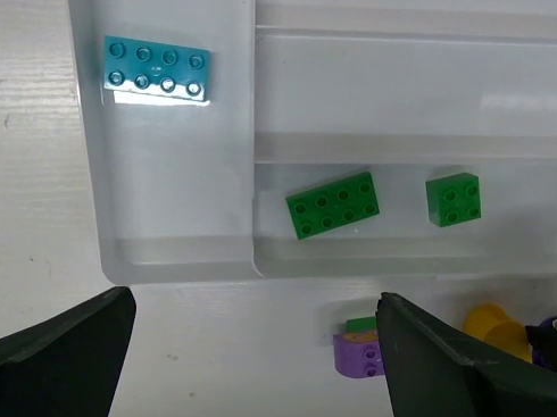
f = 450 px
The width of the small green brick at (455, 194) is 0.035 m.
